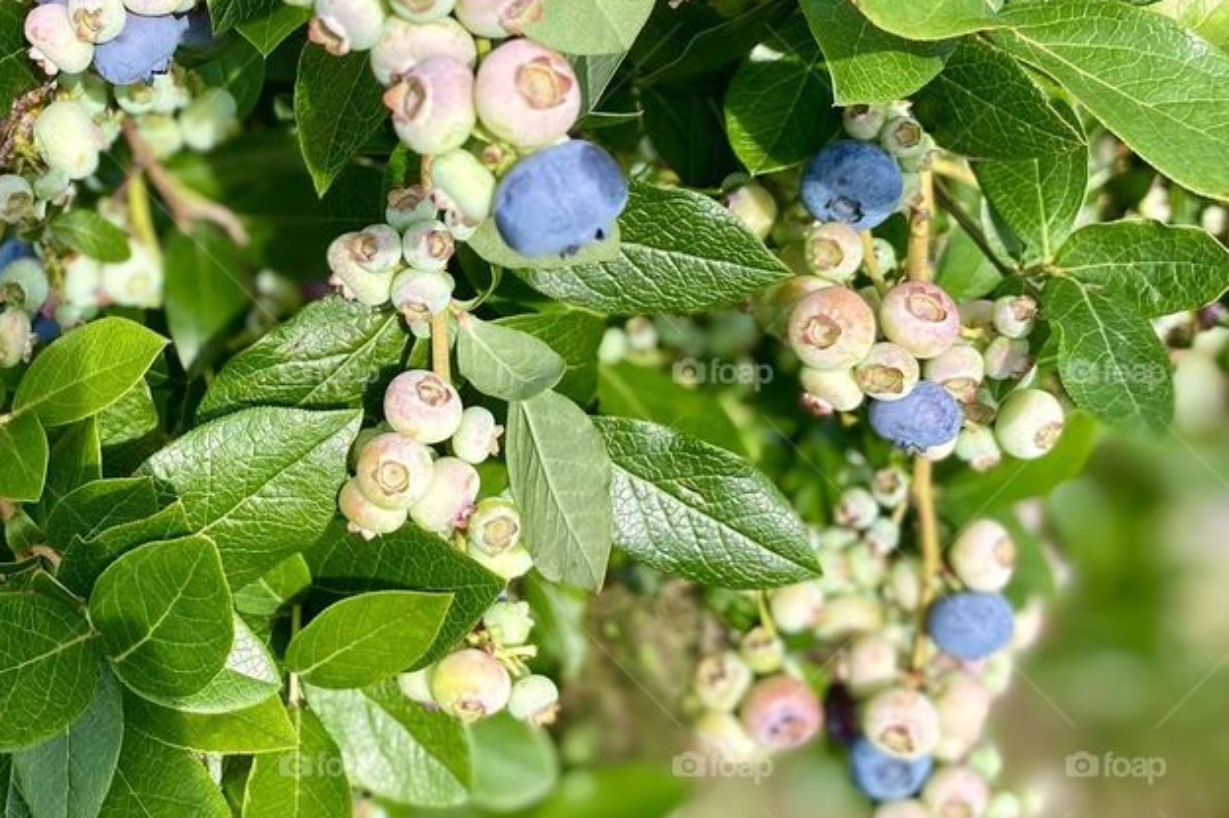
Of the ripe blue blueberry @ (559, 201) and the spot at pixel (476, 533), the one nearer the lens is the ripe blue blueberry @ (559, 201).
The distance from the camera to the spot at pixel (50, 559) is 33 cm.
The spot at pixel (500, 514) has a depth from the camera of 32 cm.
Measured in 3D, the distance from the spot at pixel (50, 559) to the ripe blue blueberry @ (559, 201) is 9 cm.
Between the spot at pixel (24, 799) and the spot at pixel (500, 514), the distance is 7 cm.
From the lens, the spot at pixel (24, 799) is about 32 cm away.
